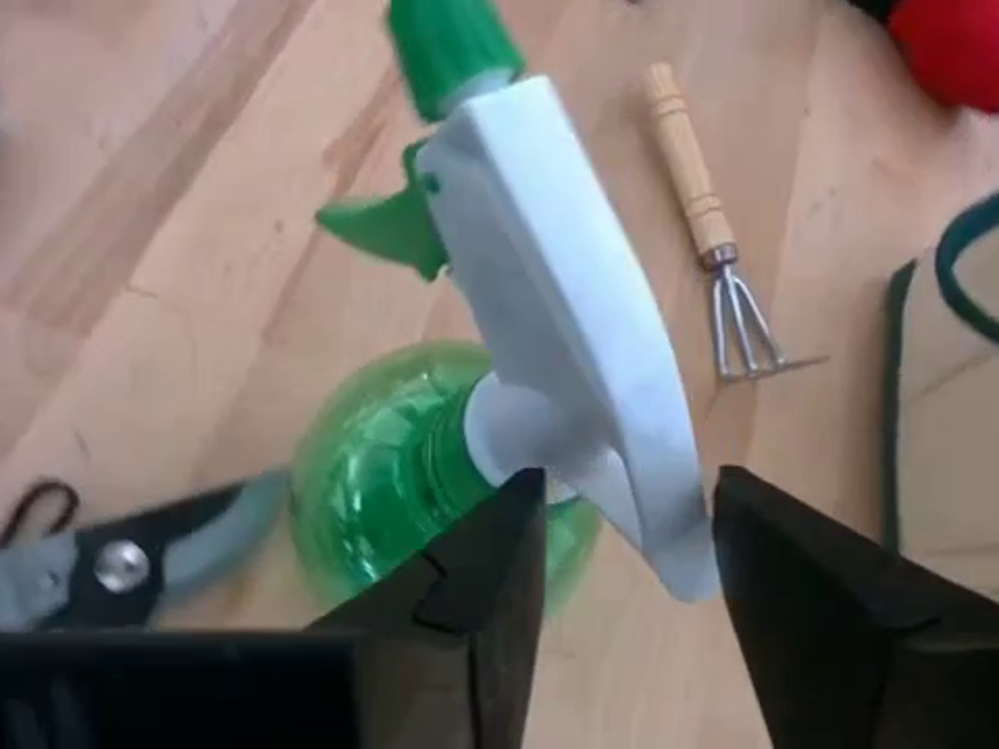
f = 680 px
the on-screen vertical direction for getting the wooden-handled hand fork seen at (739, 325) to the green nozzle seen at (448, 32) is up
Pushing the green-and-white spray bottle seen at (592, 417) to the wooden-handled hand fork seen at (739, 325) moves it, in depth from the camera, farther
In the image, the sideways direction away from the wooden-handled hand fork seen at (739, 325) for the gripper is left.
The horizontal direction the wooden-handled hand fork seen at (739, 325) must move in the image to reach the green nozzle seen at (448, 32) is left.
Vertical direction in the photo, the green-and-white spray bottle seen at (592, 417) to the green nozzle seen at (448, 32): up.
